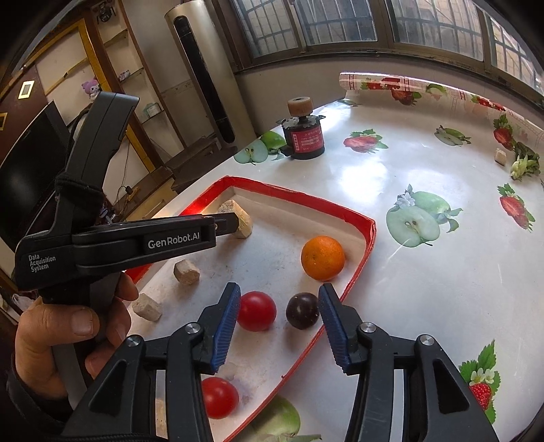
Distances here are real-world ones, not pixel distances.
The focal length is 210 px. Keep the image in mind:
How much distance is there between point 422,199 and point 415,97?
1.126 ft

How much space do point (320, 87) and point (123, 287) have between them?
1.596 meters

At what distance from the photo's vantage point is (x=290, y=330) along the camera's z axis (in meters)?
0.150

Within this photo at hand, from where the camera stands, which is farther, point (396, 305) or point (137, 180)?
point (137, 180)

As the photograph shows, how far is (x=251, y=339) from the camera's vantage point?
0.499 ft

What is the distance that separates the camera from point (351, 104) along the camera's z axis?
1.342 ft

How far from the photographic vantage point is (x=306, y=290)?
16.9cm

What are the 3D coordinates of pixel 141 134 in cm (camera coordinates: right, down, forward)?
(-121.0, -88.2, 141.4)

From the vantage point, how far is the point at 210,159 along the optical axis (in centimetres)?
110.4

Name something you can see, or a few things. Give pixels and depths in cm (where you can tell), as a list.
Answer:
- orange [322,257]: 15.2 cm
- chunk [499,156]
- cork wheel [300,107]: 24.6 cm
- red tomato [256,310]: 13.9 cm
- red-rimmed tray [369,235]: 16.1 cm
- dark plum [302,310]: 13.7 cm

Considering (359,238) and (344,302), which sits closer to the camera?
(344,302)

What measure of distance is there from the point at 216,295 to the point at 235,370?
73mm

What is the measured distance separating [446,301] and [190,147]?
171.1cm

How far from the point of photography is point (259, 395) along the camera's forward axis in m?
0.121

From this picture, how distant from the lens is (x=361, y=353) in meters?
0.068

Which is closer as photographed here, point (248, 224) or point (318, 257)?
point (318, 257)

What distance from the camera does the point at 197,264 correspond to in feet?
0.713

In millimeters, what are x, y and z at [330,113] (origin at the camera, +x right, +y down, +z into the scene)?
(117, -266, 398)
